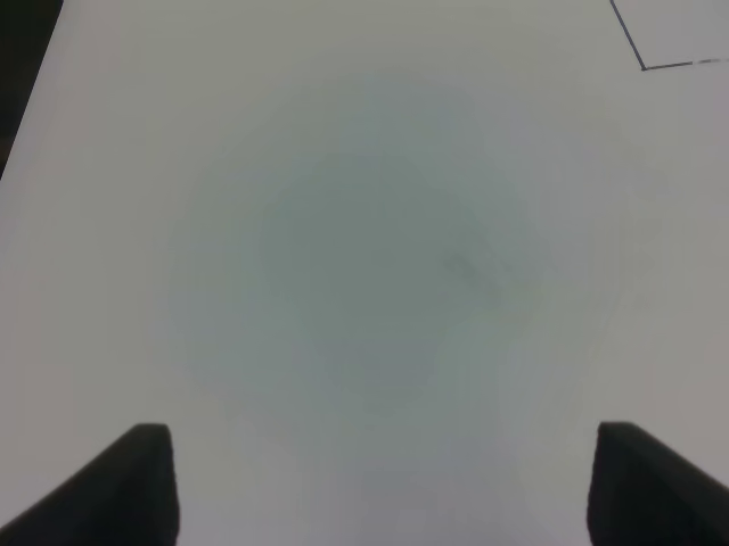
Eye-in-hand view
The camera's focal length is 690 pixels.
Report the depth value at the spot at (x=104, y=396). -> ~0.396 m
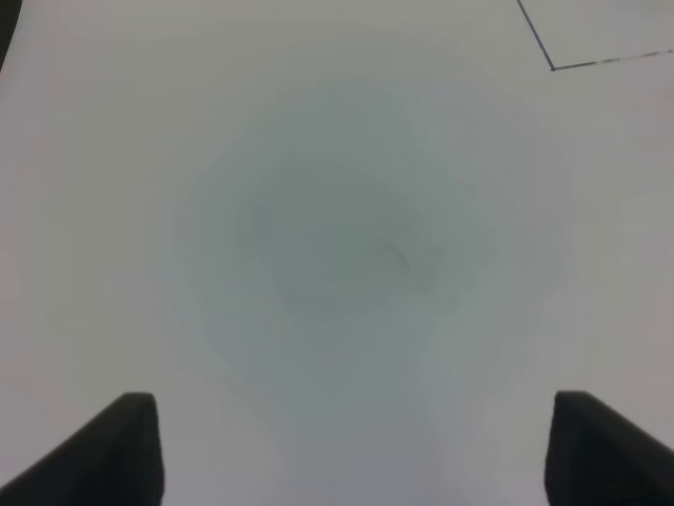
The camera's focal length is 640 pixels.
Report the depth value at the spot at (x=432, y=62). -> ~0.524 m
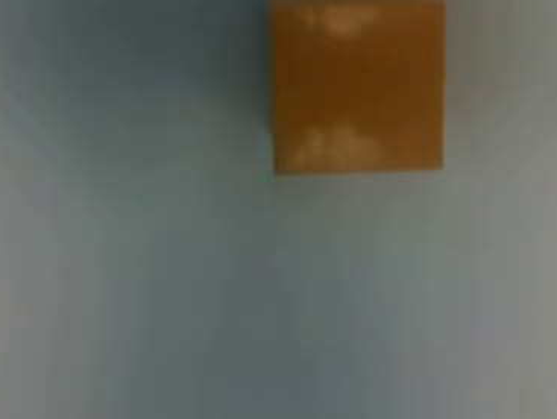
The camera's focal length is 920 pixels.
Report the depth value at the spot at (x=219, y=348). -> ~0.284 m
